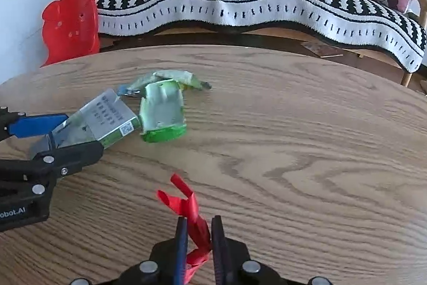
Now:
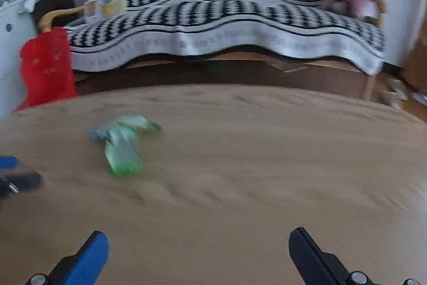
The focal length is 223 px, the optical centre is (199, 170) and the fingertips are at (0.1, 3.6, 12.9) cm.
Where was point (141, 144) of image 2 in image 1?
[184, 101]
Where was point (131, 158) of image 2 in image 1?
[172, 116]
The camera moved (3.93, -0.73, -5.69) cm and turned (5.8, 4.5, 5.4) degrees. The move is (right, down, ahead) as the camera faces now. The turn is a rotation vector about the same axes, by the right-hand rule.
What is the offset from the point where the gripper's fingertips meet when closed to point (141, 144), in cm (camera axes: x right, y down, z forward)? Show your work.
Match in image 1: (184, 101)
Lens distortion: too large to triangulate
Depth by eye: about 28.1 cm
Right of the camera: about -7.6 cm
Down from the camera: about -3.4 cm
Offset = (right, down, depth) - fingertips = (-7.6, -3.4, 28.1) - (0.1, 3.6, 12.9) = (-7.7, -7.0, 15.2) cm
Would the fingertips close on that exact spot? no
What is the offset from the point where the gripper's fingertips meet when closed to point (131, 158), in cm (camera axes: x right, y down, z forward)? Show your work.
Match in image 1: (172, 116)
Lens distortion: too large to triangulate
Depth by eye: about 24.0 cm
Right of the camera: about -7.6 cm
Down from the camera: about -1.4 cm
Offset = (right, down, depth) - fingertips = (-7.6, -1.4, 24.0) - (0.1, 3.6, 12.9) = (-7.7, -5.0, 11.1) cm
Would the fingertips close on that exact spot? no
